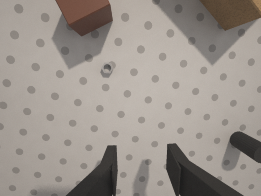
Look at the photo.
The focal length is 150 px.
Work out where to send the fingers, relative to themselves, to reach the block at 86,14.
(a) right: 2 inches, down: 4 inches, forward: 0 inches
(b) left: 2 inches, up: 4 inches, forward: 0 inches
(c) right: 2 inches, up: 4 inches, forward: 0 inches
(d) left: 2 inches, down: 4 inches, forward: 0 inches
b
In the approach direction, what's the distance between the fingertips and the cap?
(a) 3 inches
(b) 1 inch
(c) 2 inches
b
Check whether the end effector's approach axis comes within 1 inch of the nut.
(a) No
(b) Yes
a
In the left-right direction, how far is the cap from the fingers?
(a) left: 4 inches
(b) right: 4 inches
b
